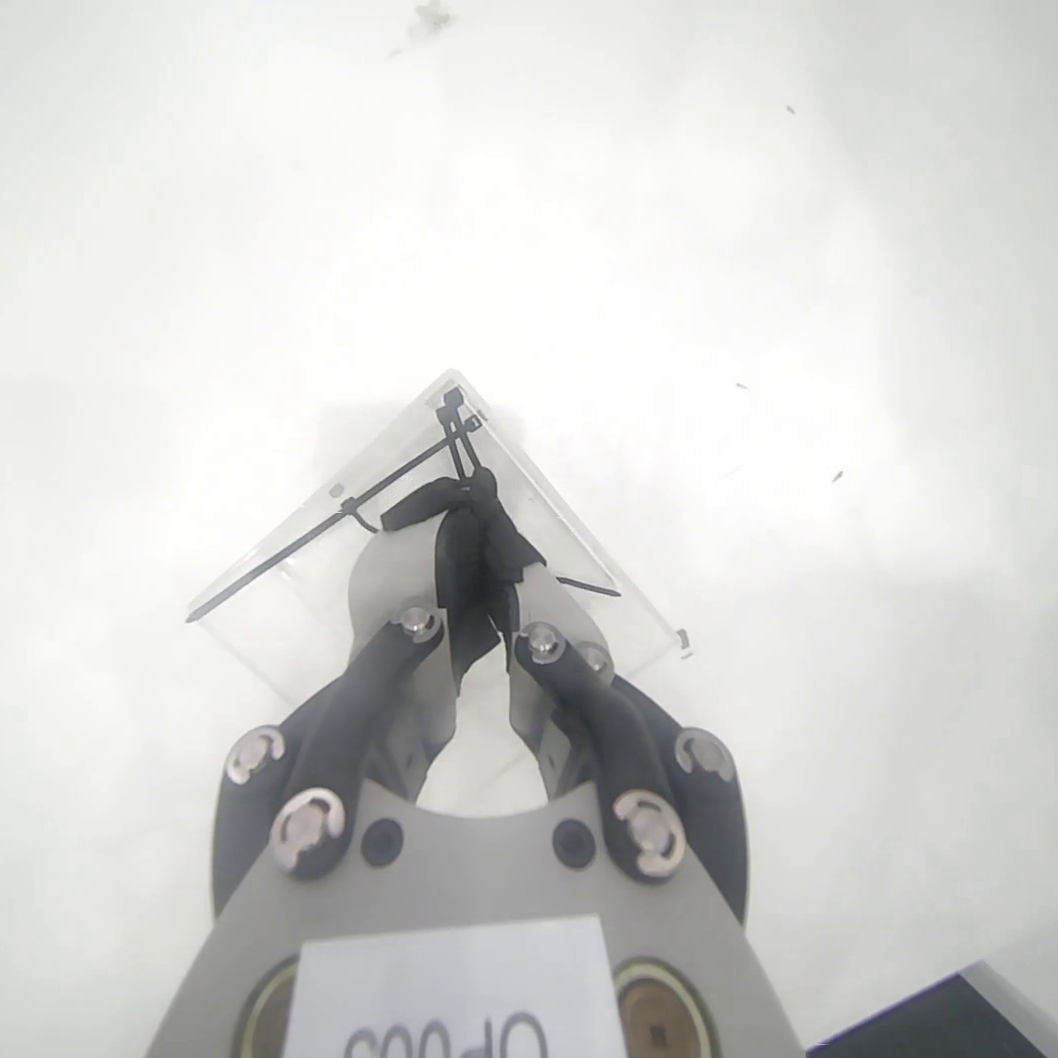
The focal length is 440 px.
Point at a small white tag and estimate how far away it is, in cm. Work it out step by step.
Pixel: (515, 990)
Edges: (296, 986), (612, 986)
Size in the image = 612 − 296 = 316 px
Physical size ≈ 3.3 cm
Depth = focal length × physical size / size in the image = 440 × 3.3 / 316 = 4.6 cm
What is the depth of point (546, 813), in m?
0.063
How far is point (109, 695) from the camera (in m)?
0.168
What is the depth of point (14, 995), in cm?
19.3
